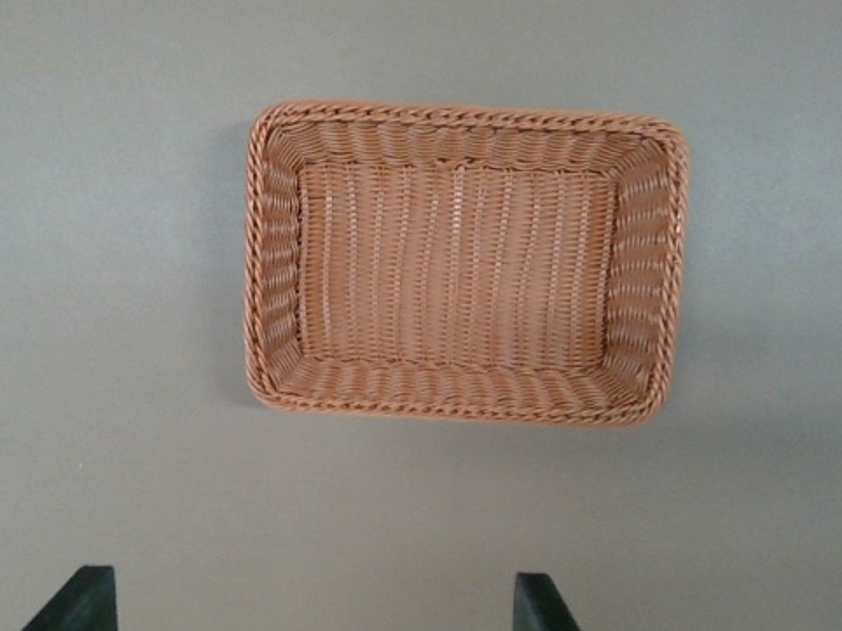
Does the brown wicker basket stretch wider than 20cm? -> Yep.
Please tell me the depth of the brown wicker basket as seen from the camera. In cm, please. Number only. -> 59.4
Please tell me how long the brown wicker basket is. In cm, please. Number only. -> 34.4
